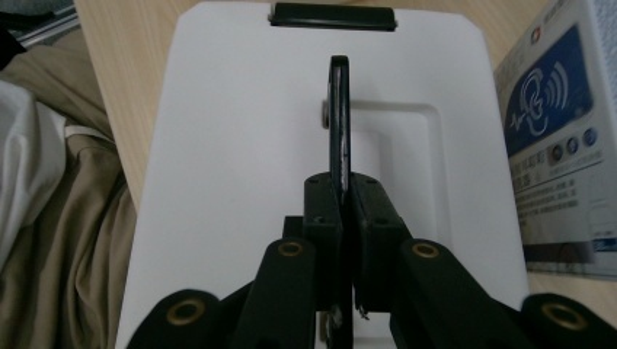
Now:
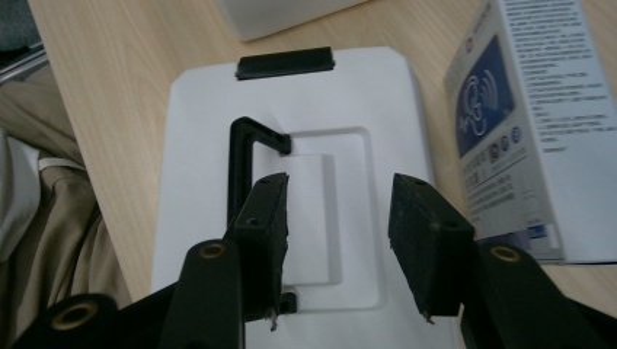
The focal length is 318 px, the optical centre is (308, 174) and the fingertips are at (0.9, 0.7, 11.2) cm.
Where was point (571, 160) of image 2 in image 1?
out of view
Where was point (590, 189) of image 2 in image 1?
out of view
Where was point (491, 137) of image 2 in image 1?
[553, 137]
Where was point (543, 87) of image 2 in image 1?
out of view
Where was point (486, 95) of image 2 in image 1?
[553, 91]
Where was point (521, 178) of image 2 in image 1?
[591, 184]
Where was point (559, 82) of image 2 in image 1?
out of view
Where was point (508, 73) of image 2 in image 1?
[588, 68]
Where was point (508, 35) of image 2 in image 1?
[593, 25]
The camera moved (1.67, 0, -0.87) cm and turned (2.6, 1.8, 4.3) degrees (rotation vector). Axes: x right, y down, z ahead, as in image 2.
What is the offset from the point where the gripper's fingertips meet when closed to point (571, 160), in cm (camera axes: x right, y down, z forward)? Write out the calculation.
Match in image 1: out of view, so can't triangulate
Estimated depth ≈ 12.5 cm
Right of the camera ≈ 10.5 cm
Down from the camera ≈ -0.5 cm
Offset = (right, down, depth) - fingertips = (10.5, -0.5, 12.5) - (0.9, 0.7, 11.2) = (9.6, -1.2, 1.3) cm
Would closing now pinch that exact spot? no
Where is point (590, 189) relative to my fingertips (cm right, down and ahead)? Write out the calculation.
Match in image 1: out of view, so can't triangulate
Estimated depth ≈ 12.1 cm
Right of the camera ≈ 10.9 cm
Down from the camera ≈ 0.6 cm
Offset = (right, down, depth) - fingertips = (10.9, 0.6, 12.1) - (0.9, 0.7, 11.2) = (10.0, -0.1, 0.9) cm
Would closing now pinch that exact spot? no
